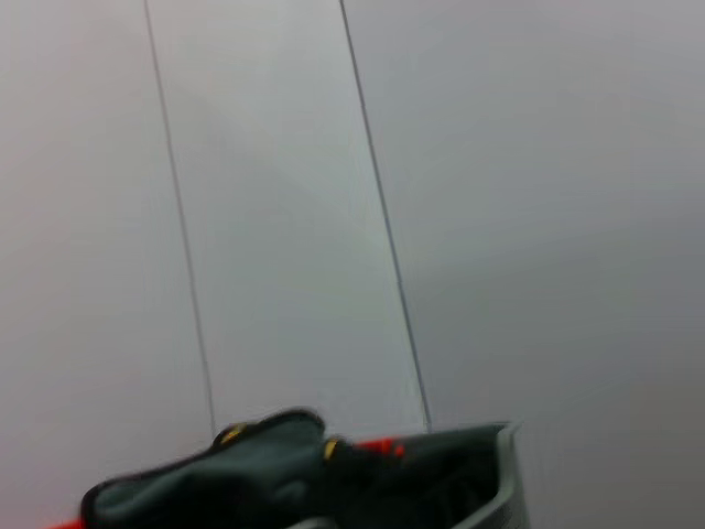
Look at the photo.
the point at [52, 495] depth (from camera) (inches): 17.8
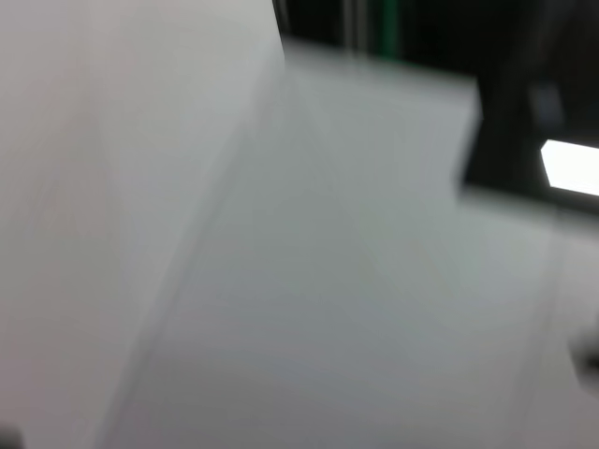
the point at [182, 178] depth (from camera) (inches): 35.5
